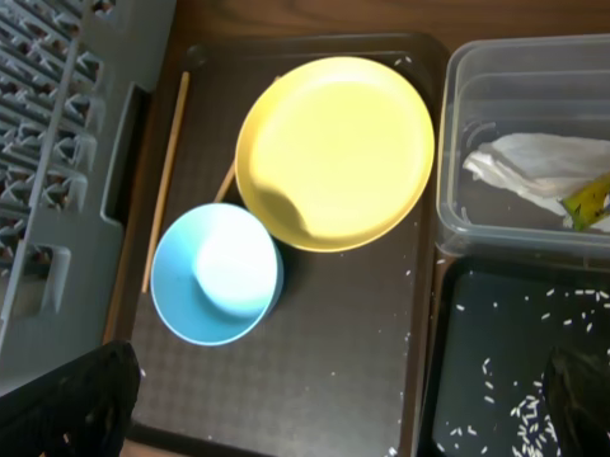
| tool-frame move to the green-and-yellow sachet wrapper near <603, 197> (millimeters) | 192 to the right, 33 down and 208 forward |
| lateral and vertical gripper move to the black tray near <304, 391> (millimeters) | 29 to the left and 208 down |
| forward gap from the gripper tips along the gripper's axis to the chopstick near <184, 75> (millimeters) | 405 |
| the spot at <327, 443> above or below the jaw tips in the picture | below |
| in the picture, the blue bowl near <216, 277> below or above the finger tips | above |
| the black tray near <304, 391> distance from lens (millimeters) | 358 |
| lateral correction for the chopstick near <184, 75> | left |
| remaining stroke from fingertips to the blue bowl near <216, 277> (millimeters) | 268 |
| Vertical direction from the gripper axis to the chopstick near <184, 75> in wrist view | up |
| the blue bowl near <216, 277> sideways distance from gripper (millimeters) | 116 to the left |
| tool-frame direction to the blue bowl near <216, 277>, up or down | down |
